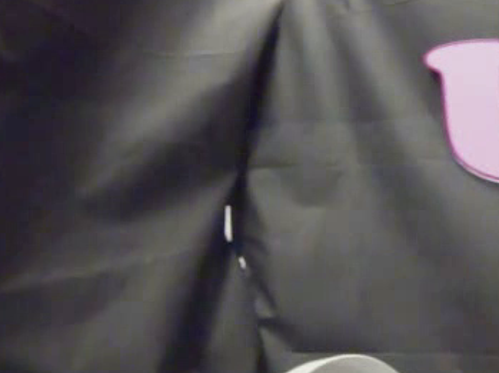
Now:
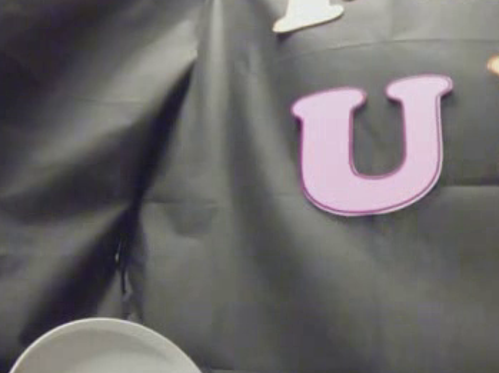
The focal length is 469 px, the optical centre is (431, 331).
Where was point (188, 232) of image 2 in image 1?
[311, 200]
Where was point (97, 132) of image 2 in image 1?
[188, 95]
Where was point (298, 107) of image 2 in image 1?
[432, 58]
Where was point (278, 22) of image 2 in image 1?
out of view
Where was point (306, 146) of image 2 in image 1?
[450, 103]
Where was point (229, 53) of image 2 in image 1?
out of view
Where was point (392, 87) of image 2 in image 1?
out of view
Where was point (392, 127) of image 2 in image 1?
out of view
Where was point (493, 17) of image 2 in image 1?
out of view
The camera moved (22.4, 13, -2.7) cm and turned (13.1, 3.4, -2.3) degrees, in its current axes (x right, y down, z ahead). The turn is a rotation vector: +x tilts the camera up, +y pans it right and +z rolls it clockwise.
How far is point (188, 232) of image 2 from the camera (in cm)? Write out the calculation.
Match in image 1: (311, 200)
Lens distortion: too large to triangulate
Estimated depth ≈ 77.4 cm
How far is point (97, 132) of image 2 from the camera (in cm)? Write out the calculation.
Match in image 1: (188, 95)
Lens distortion: too large to triangulate
Estimated depth ≈ 61.4 cm
